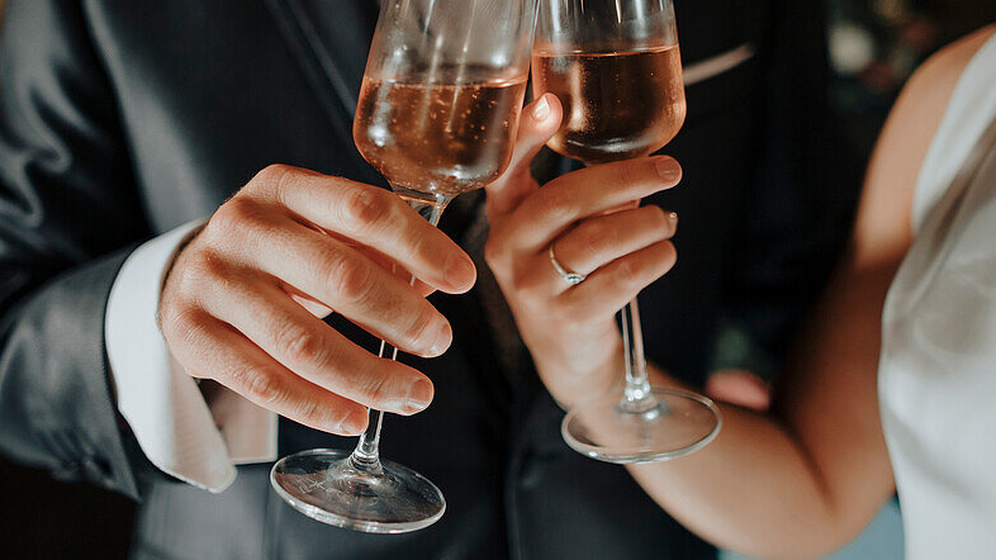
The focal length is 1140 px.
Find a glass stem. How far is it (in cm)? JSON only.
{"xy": [388, 351], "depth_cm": 37.3}
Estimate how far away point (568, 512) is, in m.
0.499
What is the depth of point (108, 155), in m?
0.477
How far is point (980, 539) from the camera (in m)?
0.409
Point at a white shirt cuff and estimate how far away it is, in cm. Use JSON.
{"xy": [172, 389], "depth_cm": 38.9}
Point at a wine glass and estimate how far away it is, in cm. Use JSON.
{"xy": [439, 118], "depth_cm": 34.6}
